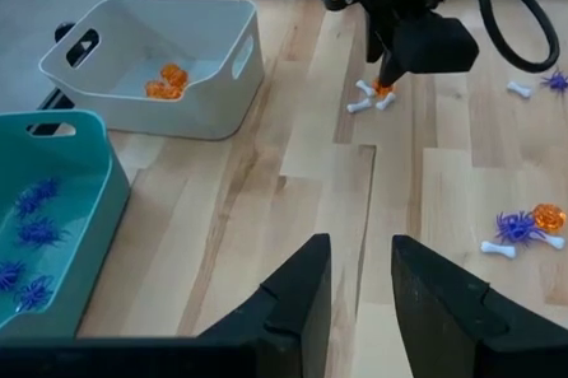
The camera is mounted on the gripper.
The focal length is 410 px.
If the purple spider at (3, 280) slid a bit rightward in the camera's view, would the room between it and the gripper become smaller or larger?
Smaller
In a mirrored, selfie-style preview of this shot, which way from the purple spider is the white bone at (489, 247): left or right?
Left
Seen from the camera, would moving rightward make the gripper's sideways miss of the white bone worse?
No
